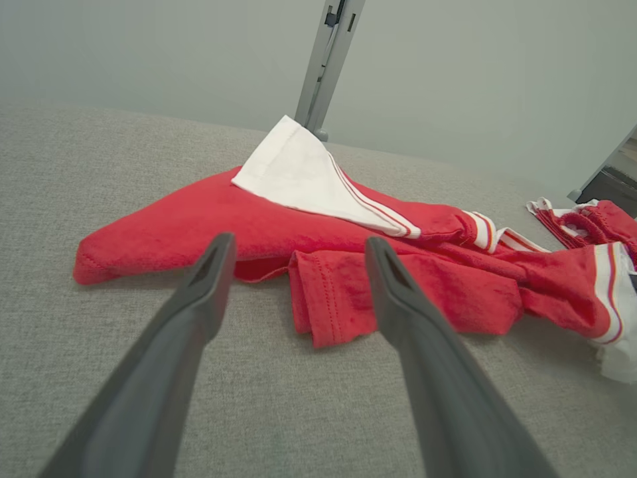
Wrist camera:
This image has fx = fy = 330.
Query: Depth estimate for the spot at (x=525, y=157), please. No need to be exact. Spell it out.
Result: one hundred six centimetres
Query: I wonder if the spot at (x=607, y=81) is further away from the camera than the spot at (x=94, y=17).
Result: yes
Query: Which is farther from the spot the photo was taken from, the spot at (x=303, y=51) or the spot at (x=89, y=112)?
Result: the spot at (x=303, y=51)
Query: Could you estimate how far the spot at (x=141, y=151) is from the camera? No need to be exact. Spell it out.
Result: twenty-nine centimetres
Query: How far away does the spot at (x=424, y=189) sit from the point where this was shot? No need to be exact. Spell it out.
Result: forty-one centimetres
Query: Estimate the distance that separates the spot at (x=607, y=81) and the spot at (x=141, y=151). No need to be exact. Spell it out.
Result: one hundred twenty-five centimetres
